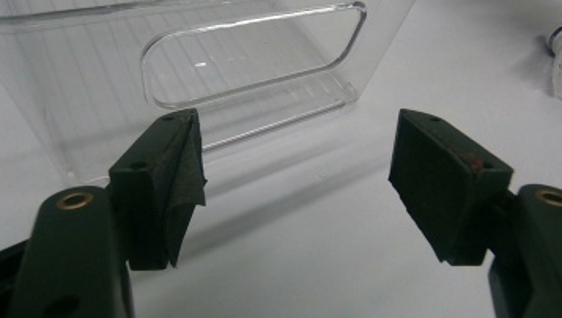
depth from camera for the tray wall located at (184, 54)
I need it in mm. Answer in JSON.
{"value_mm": 189}
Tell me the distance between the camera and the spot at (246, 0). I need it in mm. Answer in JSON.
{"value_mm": 96}
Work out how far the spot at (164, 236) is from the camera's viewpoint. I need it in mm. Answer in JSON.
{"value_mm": 77}
